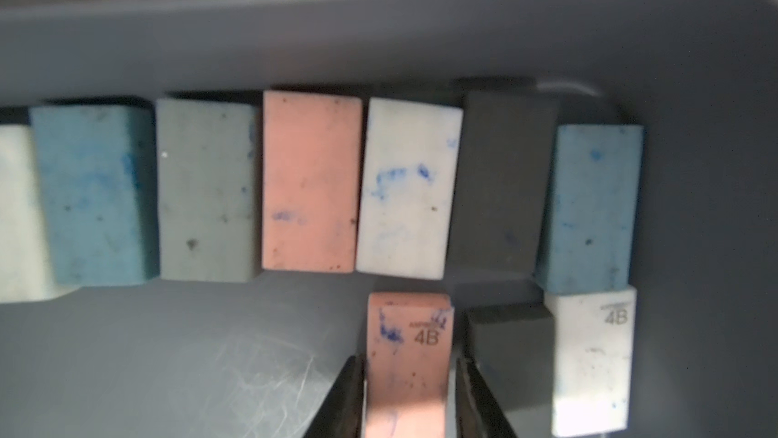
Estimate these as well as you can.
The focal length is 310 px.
Decreasing the gripper's distance from the storage box near (157, 370) requires a lateral move to the left.
To reach the dark grey eraser near (510, 346), the storage box near (157, 370) would have to move horizontally in the image, toward the right.
The horizontal direction the storage box near (157, 370) must move in the image to reach the pink eraser near (406, 388) is right.
Direction to move the gripper sideways, away from the white eraser near (591, 360): left.
best vertical move in the frame to get away from the dark grey eraser near (510, 346): down
